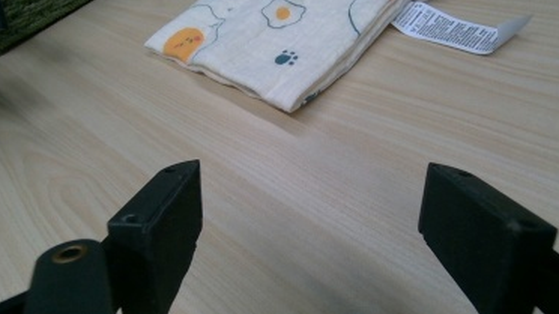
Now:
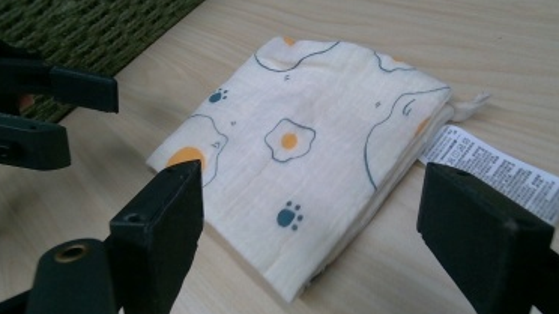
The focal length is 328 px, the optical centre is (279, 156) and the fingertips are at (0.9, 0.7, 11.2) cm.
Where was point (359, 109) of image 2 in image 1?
out of view
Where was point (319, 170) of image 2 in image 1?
[309, 30]
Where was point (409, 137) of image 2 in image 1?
out of view
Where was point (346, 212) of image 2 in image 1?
[335, 50]
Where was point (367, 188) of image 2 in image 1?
[352, 34]
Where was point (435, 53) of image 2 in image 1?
out of view
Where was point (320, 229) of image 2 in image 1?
[314, 61]
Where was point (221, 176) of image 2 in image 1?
[222, 38]
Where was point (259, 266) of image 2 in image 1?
[261, 89]
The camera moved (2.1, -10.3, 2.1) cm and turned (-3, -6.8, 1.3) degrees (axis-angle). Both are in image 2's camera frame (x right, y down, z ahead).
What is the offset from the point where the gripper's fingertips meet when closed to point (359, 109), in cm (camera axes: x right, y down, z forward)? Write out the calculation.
Match in image 1: out of view, so can't triangulate
Depth ≈ 19.9 cm
Right of the camera = (x − centre x) × depth / focal length = (359 − 279) × 19.9 / 328 = 4.9 cm
Down from the camera = (y − centre y) × depth / focal length = (109 − 156) × 19.9 / 328 = -2.9 cm
From the fingertips = (right, down, depth) − fingertips = (4.9, -2.9, 19.9) − (0.9, 0.7, 11.2) = (4.0, -3.6, 8.7) cm
Is that point where the fingertips would close? no
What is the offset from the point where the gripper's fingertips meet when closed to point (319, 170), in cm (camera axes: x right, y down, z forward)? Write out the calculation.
Match in image 1: (309, 30)
Lens distortion: small
Without the rotation = (309, 30) rotated by (3, 6.8, -1.3) degrees = (347, 6)
Disparity in y = 6 − 170 = -164 px
Pixels from centre = 6 − 156 = -150 px
Depth = (focal length × move down − pixels from centre × move ahead) / disparity = (328 × (-10.3) − (-150) × 2.1) / (-164) = (-3378.4 − (-315)) / (-164) = -3063.4 / (-164) = 18.7 cm
Right of the camera = (x − centre x) × depth / focal length = (319 − 279) × 18.7 / 328 = 2.3 cm
Down from the camera = (y − centre y) × depth / focal length = (170 − 156) × 18.7 / 328 = 0.8 cm
From the fingertips = (right, down, depth) − fingertips = (2.3, 0.8, 18.7) − (0.9, 0.7, 11.2) = (1.4, 0.1, 7.5) cm
Is that point where the fingertips would close? no
